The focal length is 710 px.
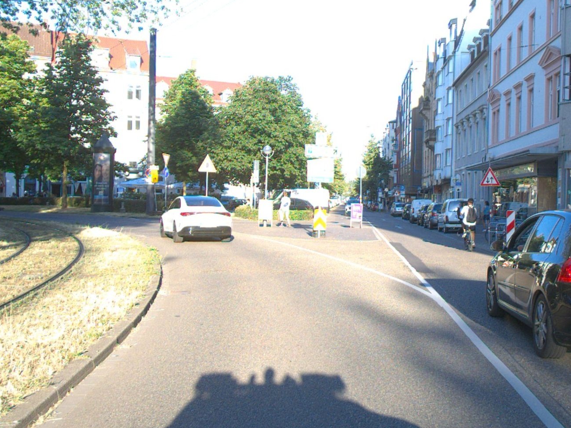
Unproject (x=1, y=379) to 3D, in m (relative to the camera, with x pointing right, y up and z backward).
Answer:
(-2.29, -1.27, -5.98)

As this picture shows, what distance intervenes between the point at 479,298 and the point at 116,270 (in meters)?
7.34

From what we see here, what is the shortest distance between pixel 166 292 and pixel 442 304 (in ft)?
15.2

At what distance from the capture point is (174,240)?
25123 mm

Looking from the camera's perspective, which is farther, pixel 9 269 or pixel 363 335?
pixel 9 269

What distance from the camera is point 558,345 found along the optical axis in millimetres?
6589

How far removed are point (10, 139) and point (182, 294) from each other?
5212 cm

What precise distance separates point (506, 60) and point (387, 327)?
3773cm

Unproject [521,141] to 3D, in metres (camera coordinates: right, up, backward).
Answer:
(13.12, 3.85, -38.57)

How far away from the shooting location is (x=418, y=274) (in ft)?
48.9

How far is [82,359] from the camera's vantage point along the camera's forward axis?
6.58m

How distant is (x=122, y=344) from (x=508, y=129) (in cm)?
3872

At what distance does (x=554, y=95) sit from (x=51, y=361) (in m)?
30.6

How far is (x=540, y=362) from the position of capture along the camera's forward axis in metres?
6.84

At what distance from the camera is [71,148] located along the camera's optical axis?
5199cm

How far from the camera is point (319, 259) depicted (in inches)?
728

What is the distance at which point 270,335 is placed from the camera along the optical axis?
8.23 metres

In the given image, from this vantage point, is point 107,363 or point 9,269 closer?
point 107,363

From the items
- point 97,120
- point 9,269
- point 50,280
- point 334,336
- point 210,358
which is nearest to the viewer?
point 210,358

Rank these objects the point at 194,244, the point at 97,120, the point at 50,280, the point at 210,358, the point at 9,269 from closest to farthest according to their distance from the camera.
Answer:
the point at 210,358 → the point at 50,280 → the point at 9,269 → the point at 194,244 → the point at 97,120

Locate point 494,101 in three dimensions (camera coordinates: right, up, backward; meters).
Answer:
(13.66, 7.02, -45.64)

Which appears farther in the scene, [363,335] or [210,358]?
[363,335]

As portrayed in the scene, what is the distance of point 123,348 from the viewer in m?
7.58
